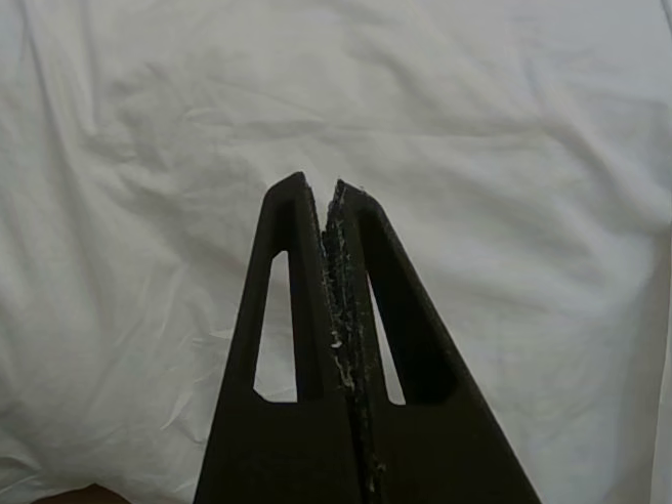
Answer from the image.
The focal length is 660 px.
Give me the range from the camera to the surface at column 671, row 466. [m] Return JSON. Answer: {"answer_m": 0.378}
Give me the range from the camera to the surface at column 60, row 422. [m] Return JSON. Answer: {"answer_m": 0.430}
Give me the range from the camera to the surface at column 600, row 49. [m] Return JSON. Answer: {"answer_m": 0.383}
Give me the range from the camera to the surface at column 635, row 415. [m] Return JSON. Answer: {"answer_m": 0.424}
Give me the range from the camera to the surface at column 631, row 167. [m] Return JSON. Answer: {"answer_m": 0.383}
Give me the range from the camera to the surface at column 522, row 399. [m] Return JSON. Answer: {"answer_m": 0.402}
